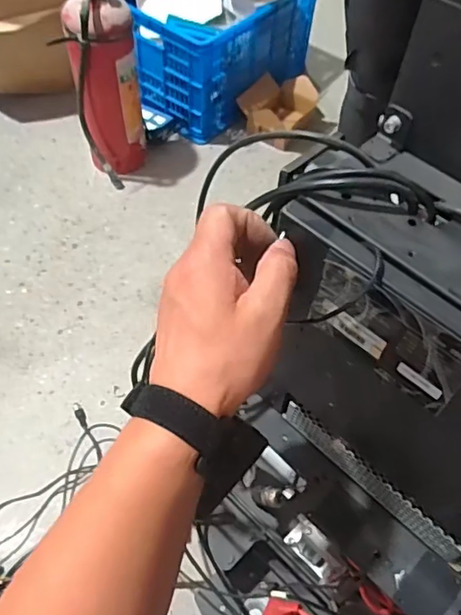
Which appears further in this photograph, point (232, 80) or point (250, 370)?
point (232, 80)

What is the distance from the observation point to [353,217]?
13.28 inches

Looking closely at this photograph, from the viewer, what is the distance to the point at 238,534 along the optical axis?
707 millimetres

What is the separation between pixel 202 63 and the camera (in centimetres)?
124.6

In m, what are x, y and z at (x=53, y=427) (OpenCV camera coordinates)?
(-0.313, 0.213, 0.944)

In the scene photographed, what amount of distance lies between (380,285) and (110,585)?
8.59 inches

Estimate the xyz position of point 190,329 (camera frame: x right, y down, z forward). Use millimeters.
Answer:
(-23, 12, 304)

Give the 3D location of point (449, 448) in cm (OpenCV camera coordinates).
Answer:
(14.5, 9.3, 35.8)

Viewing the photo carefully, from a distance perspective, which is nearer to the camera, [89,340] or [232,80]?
[89,340]

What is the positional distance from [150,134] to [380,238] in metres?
1.163

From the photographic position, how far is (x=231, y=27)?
49.63 inches

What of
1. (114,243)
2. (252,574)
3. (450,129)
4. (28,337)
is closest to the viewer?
(450,129)

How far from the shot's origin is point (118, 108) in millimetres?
1202

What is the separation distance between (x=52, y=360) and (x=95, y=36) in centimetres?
63.3

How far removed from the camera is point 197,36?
124.6 centimetres

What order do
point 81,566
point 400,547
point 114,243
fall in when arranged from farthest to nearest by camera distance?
point 114,243 → point 400,547 → point 81,566

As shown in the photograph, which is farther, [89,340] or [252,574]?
[89,340]

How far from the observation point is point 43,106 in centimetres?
144.4

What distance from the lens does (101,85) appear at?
3.808 feet

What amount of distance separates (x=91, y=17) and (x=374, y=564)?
3.447 feet

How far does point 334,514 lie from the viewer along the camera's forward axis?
481mm

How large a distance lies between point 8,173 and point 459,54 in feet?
4.041

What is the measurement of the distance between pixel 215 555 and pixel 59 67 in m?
1.205
